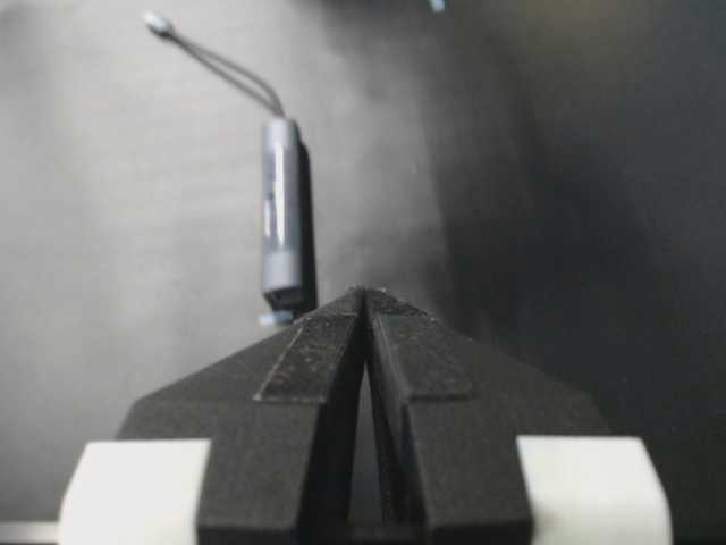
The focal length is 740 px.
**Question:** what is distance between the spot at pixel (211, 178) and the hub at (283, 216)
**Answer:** about 7.3cm

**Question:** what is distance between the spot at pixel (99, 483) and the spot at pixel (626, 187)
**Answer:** about 38.5cm

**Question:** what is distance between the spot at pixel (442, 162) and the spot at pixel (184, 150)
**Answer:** about 15.9cm

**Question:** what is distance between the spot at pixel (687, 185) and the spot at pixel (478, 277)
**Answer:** about 13.1cm

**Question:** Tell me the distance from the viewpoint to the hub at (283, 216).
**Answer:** about 39.1cm

